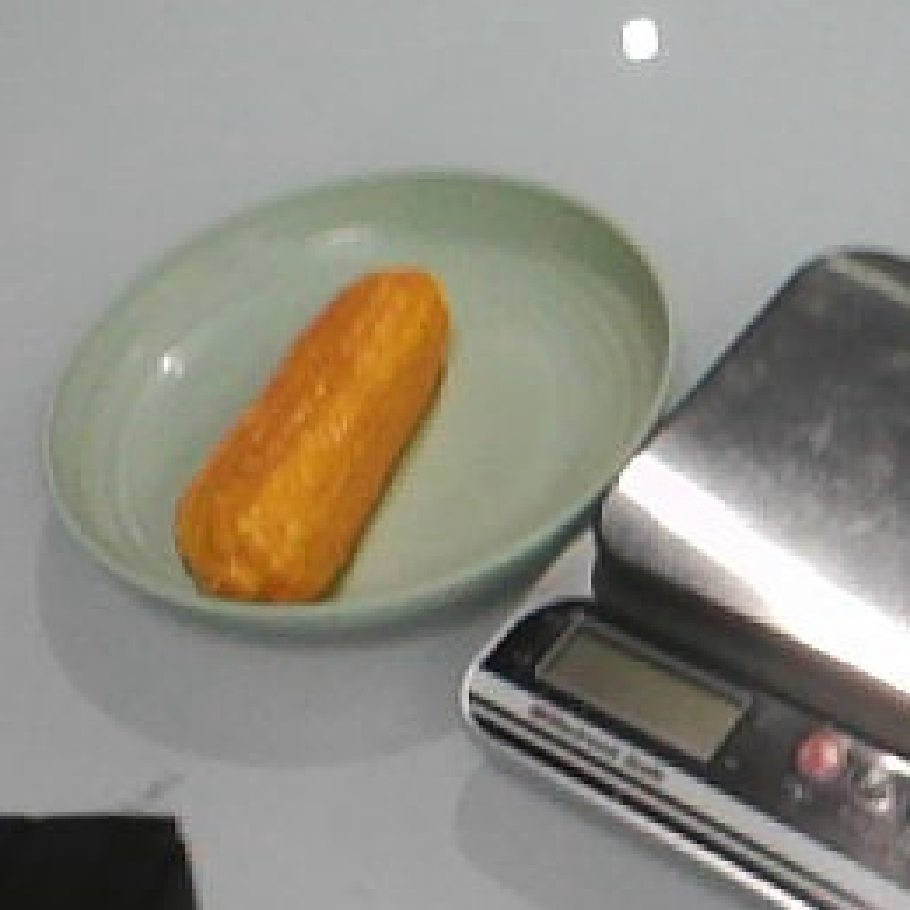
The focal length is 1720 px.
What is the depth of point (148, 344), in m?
0.574
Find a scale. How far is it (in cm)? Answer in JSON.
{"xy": [848, 617], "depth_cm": 42.6}
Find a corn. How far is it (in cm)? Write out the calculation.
Pixel: (274, 512)
Edges: (253, 399), (389, 471)
Size in pixels = √((389 - 253)² + (471 - 399)²) = 154 px
Real size ≈ 4.4 cm
Distance from the camera = focal length · real size / size in pixels = 1720 · 4.4 / 154 = 49.1 cm
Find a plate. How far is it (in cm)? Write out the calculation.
Pixel: (554, 383)
Edges: (53, 498), (667, 306)
Size in pixels = √((667 - 53)² + (498 - 306)²) = 643 px
Real size ≈ 19.4 cm
Distance from the camera = focal length · real size / size in pixels = 1720 · 19.4 / 643 = 51.9 cm
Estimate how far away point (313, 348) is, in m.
0.516
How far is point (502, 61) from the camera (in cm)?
70.6
